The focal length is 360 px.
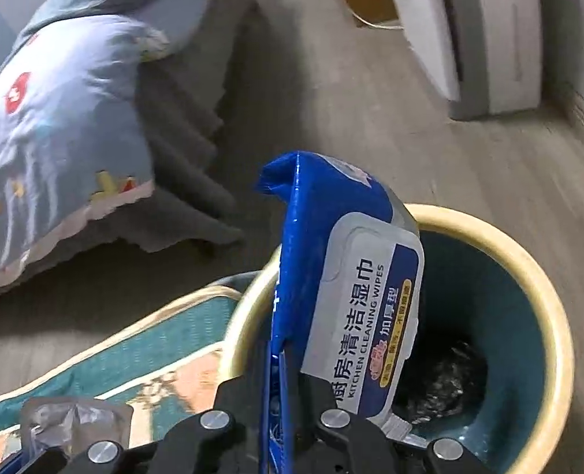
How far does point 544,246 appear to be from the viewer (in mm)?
467

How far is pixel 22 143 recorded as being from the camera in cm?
40.2

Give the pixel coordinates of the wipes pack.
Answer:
(360, 303)

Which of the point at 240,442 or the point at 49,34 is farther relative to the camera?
the point at 49,34

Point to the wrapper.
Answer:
[71, 422]

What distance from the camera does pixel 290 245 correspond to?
0.119m

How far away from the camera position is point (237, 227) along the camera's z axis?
2.418 feet

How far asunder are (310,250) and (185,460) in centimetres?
8.0

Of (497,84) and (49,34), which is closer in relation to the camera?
(49,34)

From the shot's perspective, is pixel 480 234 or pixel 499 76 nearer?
pixel 480 234

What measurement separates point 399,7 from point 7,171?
95.5 cm

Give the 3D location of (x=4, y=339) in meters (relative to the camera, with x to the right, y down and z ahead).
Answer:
(-1.000, 0.337, 0.898)

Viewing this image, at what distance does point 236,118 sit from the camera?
39.68 inches

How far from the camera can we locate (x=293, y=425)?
77mm

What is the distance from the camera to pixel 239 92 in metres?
1.114

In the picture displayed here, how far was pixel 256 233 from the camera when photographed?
2.326 feet

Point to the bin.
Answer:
[550, 350]

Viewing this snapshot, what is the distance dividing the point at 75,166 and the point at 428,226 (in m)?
0.409

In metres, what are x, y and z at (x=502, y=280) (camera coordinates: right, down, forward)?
(0.165, 0.030, 0.242)

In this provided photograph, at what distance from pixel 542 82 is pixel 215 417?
3.054ft
